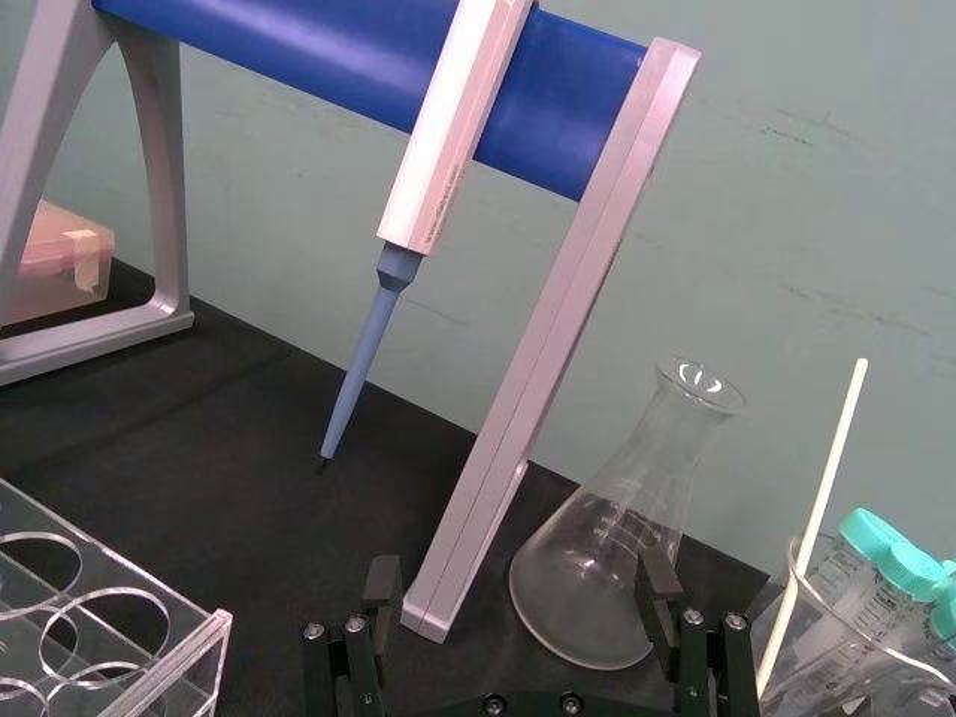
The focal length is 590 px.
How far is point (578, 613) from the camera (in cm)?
28.0
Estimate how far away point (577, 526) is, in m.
0.28
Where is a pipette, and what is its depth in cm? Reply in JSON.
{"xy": [486, 26], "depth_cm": 21.7}
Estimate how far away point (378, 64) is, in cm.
25.8
